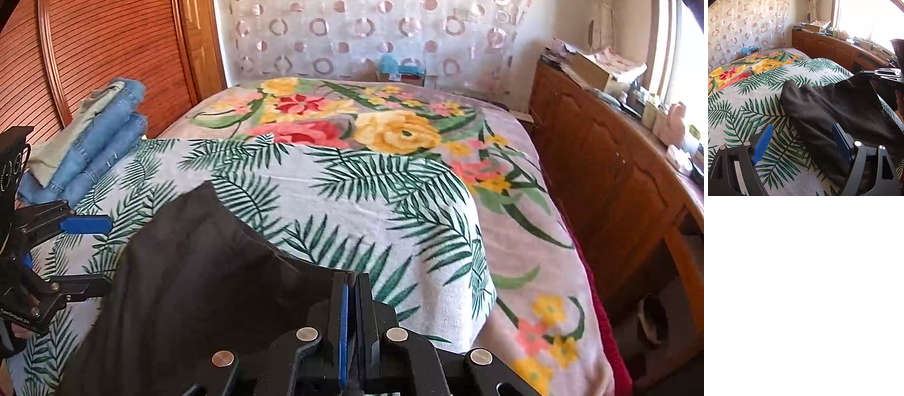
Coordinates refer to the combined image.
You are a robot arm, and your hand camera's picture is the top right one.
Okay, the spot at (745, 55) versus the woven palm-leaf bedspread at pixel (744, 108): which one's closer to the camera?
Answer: woven palm-leaf bedspread at pixel (744, 108)
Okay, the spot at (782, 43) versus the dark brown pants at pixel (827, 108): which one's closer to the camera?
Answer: dark brown pants at pixel (827, 108)
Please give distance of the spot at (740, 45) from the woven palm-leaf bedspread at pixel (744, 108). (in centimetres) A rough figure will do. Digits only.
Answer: 178
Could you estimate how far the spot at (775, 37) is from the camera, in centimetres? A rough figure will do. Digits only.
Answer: 149
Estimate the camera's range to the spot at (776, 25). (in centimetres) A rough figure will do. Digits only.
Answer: 134
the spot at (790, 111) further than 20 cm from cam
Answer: no
